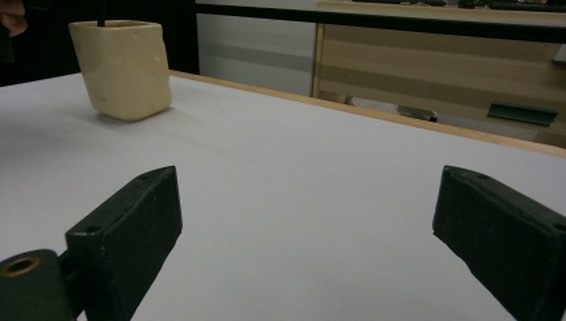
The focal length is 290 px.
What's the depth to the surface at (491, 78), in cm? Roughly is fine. 118cm
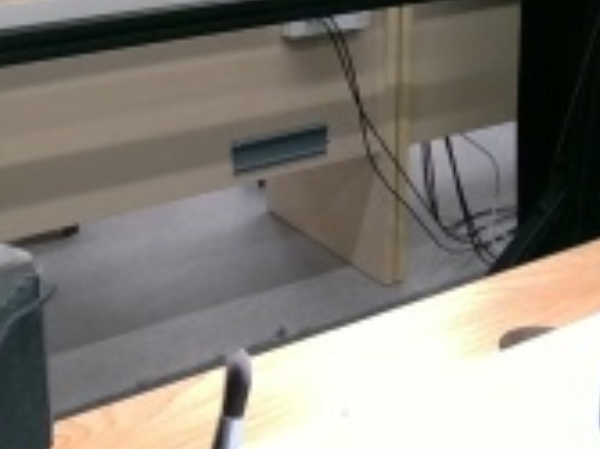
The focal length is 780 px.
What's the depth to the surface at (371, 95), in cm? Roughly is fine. 164cm
